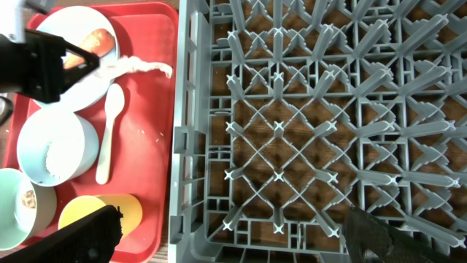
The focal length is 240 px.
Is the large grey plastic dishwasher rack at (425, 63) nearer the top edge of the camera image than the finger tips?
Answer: Yes.
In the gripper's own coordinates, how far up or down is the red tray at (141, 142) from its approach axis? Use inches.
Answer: The TCP, moving up or down in the gripper frame to center on the red tray at (141, 142), needs to go 3.9 inches down.
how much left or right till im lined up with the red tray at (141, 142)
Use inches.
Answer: About 5.6 inches left.
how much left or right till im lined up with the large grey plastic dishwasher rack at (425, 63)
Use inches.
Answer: About 9.6 inches right.
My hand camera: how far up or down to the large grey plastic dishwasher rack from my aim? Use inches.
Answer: The large grey plastic dishwasher rack is 1.0 inches up.
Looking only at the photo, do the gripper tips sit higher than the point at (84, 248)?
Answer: Yes.
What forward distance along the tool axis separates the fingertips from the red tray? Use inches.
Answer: 10.1 inches in the pointing direction.
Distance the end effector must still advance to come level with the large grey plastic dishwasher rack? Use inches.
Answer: Something like 9.2 inches.
